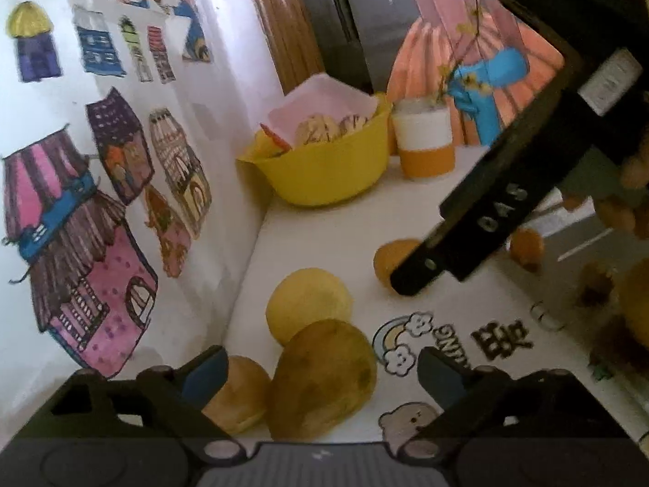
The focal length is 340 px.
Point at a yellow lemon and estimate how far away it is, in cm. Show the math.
Pixel: (309, 305)
Endpoints: (265, 316), (346, 287)
Apparent size = √((346 - 265)² + (316 - 287)²) = 86 px
Real size ≈ 5.6 cm
Depth = focal length · real size / apparent size = 340 · 5.6 / 86 = 22.1 cm
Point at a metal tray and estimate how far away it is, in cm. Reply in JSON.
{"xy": [567, 265], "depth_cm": 22.2}
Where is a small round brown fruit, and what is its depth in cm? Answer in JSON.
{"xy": [237, 401], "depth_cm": 16.2}
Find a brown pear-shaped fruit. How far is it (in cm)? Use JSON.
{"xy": [323, 378], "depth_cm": 15.2}
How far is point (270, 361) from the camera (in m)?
0.233
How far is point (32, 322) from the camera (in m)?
0.095
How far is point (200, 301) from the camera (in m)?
0.223
